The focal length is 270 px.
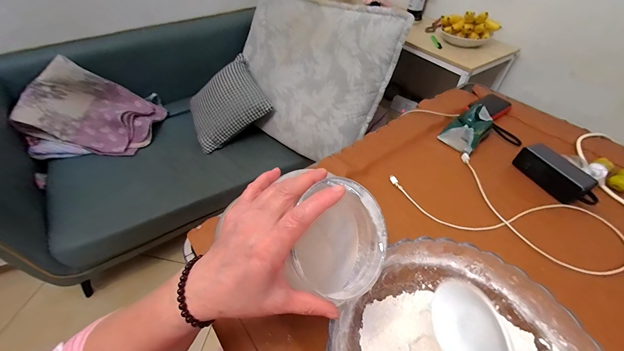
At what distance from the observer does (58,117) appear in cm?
107.1

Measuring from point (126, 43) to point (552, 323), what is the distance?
1.64 metres

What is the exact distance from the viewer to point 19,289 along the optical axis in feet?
3.53

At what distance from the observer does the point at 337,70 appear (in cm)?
102.6

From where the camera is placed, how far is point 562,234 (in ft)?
1.58

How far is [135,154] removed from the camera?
1200mm

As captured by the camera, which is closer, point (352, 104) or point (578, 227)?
point (578, 227)

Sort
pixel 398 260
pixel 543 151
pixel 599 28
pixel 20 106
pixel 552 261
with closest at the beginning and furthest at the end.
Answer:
pixel 398 260 → pixel 552 261 → pixel 543 151 → pixel 599 28 → pixel 20 106

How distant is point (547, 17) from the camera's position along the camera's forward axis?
931 millimetres

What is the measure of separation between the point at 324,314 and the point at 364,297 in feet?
0.46

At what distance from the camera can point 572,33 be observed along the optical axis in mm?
901

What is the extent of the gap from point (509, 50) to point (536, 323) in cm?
101.2

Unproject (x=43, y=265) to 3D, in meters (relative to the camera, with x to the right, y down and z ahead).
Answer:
(-0.884, 0.297, 0.873)

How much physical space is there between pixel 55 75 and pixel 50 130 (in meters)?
0.23

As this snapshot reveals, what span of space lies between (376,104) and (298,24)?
515mm

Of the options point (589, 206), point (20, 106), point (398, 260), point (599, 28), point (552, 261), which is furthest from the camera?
point (20, 106)

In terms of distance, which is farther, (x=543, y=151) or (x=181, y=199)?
(x=181, y=199)

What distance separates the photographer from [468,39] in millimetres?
997

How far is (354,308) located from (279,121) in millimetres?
937

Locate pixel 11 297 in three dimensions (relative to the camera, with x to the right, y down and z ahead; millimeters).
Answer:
(-1202, 487, 1061)

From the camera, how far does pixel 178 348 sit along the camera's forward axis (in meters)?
0.27

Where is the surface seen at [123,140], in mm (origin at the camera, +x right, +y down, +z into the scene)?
(-854, -158, 1202)

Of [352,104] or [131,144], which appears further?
[131,144]
